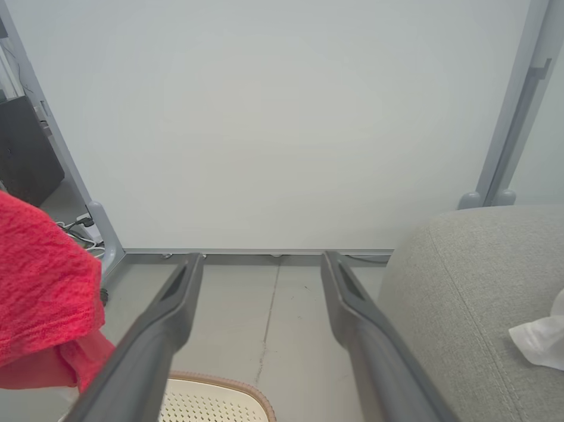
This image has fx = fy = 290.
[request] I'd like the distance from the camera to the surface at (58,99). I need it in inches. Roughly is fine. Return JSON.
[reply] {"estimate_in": 24}
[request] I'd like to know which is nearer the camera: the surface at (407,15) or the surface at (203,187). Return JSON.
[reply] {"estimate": "surface at (407,15)"}
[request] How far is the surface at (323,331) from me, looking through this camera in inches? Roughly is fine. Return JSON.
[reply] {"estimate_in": 26}
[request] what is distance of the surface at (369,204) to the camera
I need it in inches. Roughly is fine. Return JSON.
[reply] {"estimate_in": 28}
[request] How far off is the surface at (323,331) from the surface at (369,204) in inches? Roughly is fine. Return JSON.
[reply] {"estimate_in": 12}
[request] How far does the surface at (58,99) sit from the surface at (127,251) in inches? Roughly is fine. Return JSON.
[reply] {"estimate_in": 18}
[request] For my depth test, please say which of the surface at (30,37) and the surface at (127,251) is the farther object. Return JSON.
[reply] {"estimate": "surface at (127,251)"}
